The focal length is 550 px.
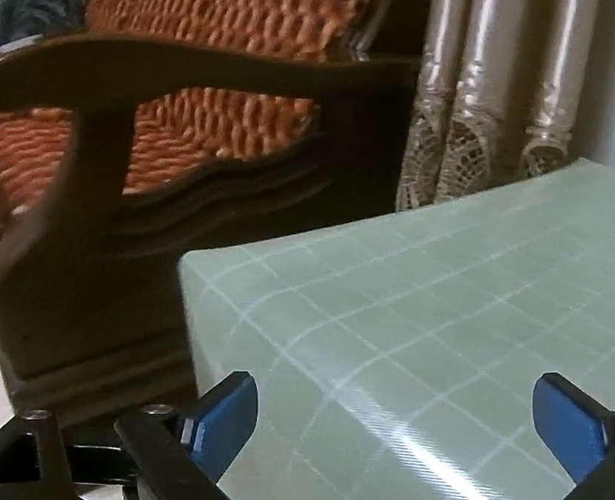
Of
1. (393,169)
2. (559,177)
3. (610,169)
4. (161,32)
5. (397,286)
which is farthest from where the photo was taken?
(161,32)

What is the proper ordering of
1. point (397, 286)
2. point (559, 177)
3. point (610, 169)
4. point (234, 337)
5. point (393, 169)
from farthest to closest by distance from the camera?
point (393, 169)
point (610, 169)
point (559, 177)
point (397, 286)
point (234, 337)

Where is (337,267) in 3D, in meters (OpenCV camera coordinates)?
(0.018, 0.011, 0.330)

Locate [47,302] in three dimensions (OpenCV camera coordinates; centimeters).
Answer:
(-29.0, 5.7, 56.9)

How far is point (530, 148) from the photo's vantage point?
2.172 ft

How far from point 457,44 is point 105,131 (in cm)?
41.8

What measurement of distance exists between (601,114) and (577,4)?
0.160 meters

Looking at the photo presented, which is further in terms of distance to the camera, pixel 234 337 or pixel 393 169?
pixel 393 169

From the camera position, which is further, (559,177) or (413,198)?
(413,198)

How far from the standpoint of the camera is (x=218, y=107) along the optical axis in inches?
38.44

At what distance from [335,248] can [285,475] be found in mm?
148

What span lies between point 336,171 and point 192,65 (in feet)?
0.988

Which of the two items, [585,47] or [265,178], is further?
[265,178]

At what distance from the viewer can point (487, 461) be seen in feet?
0.655

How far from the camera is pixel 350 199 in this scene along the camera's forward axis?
2.616ft

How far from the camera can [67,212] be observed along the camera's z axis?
55.4 cm

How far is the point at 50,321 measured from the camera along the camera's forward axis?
1.899ft

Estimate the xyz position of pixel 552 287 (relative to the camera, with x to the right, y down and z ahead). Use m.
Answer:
(0.155, 0.025, 0.329)

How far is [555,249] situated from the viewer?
38.2 cm

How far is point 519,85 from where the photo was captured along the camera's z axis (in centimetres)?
64.2

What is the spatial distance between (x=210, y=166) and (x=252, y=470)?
0.489 metres

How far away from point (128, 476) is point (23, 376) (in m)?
0.593

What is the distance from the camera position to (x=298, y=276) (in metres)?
0.317
